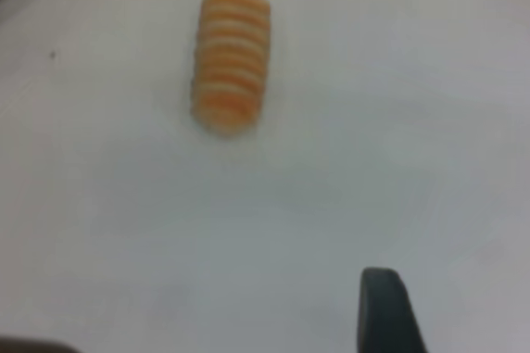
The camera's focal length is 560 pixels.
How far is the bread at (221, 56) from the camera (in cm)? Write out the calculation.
Physical size ≈ 6.4 cm
Edges: (194, 54), (268, 62)
Apparent size = √((268 − 194)² + (62 − 54)²) = 74 px
Depth = focal length × physical size / apparent size = 560 × 6.4 / 74 = 48.4 cm
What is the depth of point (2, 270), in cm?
42.6
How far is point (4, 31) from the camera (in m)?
0.52
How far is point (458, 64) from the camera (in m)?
0.52
